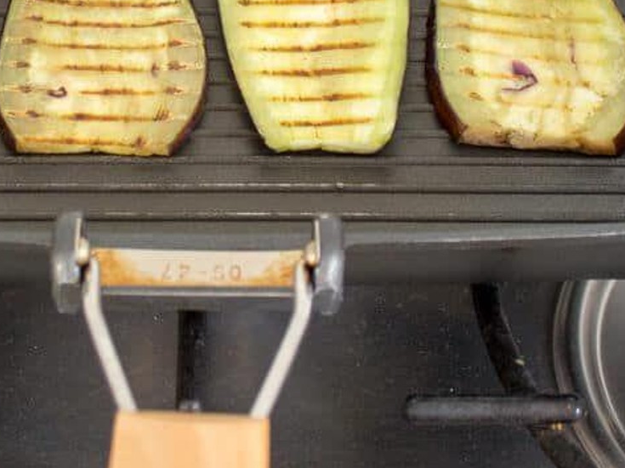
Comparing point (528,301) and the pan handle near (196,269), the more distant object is point (528,301).
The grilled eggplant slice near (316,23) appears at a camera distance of 73 cm.
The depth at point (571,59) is 72 cm.
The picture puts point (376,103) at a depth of 70 cm.
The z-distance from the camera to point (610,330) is 67 cm.
